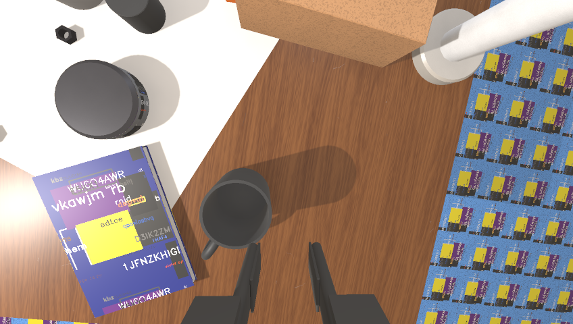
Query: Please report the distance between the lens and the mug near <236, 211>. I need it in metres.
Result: 0.325 metres
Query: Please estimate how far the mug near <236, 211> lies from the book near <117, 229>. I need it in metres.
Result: 0.144 metres
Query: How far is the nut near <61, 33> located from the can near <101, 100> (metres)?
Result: 0.100 metres
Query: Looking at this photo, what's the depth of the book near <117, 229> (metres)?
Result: 0.303 metres
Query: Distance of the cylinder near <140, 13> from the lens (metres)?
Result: 0.251 metres
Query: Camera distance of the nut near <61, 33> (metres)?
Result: 0.282 metres
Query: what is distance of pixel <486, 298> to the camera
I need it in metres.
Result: 1.301 metres
